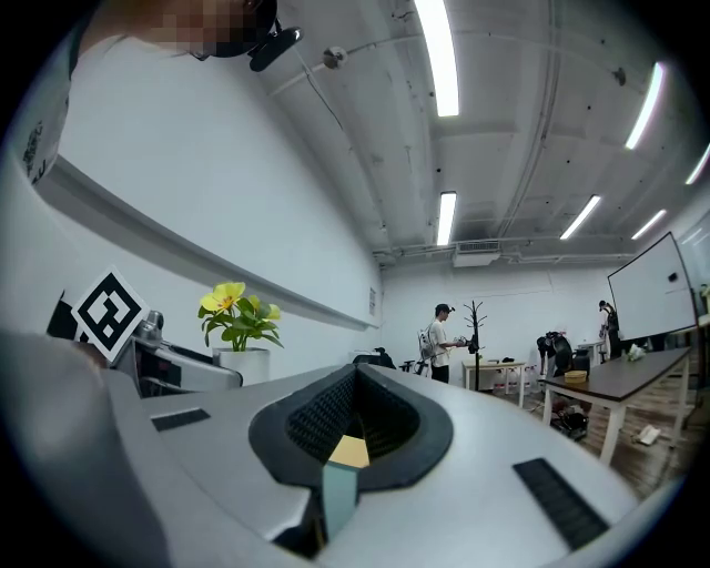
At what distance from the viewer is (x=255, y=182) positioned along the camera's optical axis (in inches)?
41.43

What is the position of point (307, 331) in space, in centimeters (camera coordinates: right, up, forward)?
(-51.2, -52.7, 171.5)

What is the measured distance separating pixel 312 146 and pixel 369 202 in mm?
1194

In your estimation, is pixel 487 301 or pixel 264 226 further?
pixel 487 301

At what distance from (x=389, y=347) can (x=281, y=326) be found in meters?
3.062

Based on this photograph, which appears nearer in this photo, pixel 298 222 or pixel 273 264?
pixel 273 264

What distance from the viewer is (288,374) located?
4.496ft

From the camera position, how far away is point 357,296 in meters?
2.743

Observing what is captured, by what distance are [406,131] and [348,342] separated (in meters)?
3.050

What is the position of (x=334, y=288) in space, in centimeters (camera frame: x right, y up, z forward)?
(-26.4, -8.8, 205.7)

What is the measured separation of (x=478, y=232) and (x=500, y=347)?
2.597 metres

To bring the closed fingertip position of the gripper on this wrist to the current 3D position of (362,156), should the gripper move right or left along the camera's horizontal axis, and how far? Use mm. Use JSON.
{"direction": "right", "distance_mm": 92}

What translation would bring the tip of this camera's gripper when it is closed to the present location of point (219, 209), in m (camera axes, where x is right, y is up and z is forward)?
(-0.826, 0.497, 0.701)

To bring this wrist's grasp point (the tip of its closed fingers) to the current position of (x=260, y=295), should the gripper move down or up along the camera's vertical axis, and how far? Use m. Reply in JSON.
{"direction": "down", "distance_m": 0.056}

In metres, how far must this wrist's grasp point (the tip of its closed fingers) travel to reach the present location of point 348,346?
2.663

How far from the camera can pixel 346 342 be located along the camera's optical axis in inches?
99.53

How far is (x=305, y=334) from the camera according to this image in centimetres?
168.1

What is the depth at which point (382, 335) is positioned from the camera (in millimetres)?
3968

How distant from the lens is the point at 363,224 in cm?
304.7

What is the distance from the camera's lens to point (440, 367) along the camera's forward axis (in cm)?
218.4

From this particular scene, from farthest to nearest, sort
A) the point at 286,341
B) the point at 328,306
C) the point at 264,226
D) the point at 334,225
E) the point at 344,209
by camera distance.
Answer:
the point at 344,209, the point at 334,225, the point at 328,306, the point at 286,341, the point at 264,226

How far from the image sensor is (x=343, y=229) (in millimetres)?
2437

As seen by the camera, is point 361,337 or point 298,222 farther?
point 361,337

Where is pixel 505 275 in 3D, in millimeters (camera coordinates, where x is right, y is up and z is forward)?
(3544, 147, 3201)

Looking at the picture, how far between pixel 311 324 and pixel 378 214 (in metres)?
1.940

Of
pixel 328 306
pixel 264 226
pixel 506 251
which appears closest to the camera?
pixel 264 226

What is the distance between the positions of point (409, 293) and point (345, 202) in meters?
2.626
